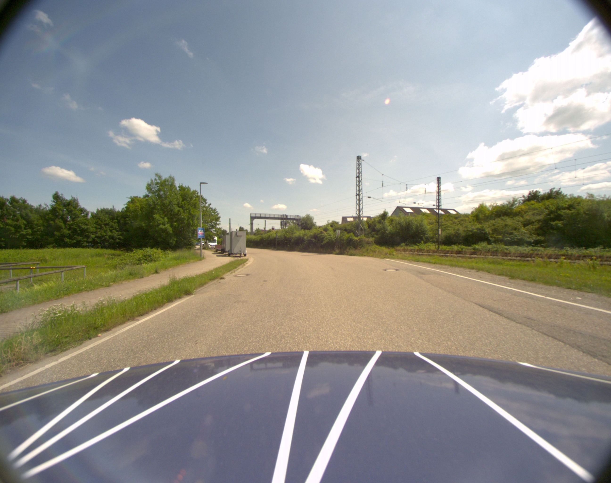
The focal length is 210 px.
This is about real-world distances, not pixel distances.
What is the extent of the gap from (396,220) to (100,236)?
57.5 meters

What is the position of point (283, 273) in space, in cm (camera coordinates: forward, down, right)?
(1122, 154, -123)

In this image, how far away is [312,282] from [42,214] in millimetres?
61054

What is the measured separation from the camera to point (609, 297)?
5.59 m

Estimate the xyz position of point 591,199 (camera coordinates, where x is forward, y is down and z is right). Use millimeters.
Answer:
(26128, -5351, 34726)

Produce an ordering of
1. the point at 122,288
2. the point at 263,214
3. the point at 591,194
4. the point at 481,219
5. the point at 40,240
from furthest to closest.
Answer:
the point at 263,214 > the point at 40,240 > the point at 481,219 > the point at 591,194 > the point at 122,288

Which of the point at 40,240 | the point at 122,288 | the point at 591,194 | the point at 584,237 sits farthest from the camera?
the point at 40,240

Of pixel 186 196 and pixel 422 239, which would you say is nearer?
pixel 186 196

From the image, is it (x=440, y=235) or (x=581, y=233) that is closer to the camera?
(x=581, y=233)

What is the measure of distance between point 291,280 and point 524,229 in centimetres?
3400

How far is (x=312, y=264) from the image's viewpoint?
14.3 m

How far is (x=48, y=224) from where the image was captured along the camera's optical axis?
35089 mm

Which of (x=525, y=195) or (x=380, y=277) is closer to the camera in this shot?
(x=380, y=277)

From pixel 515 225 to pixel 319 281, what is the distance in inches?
1337

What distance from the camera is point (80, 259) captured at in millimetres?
22424

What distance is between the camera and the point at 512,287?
282 inches

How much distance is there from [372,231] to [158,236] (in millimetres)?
41778

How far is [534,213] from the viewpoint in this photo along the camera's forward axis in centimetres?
2894

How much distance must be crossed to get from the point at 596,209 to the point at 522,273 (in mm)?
23700

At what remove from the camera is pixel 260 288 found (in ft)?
26.0

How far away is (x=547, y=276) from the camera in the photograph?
8869 mm

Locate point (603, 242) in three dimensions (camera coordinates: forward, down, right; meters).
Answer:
(21.66, -0.16, 29.99)

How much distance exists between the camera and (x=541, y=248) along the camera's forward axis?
23.2 m
